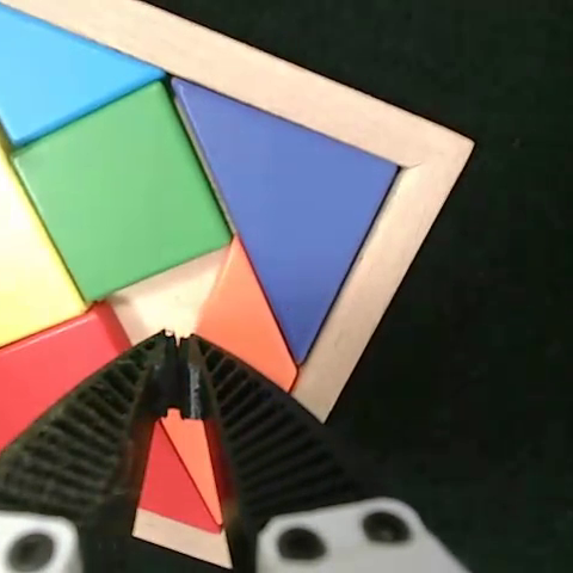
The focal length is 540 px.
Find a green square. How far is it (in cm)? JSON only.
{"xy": [118, 188], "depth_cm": 11.8}
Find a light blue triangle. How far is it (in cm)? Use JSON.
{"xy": [44, 76], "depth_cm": 11.2}
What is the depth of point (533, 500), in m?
0.14
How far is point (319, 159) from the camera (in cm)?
11.4
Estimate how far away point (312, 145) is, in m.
0.11
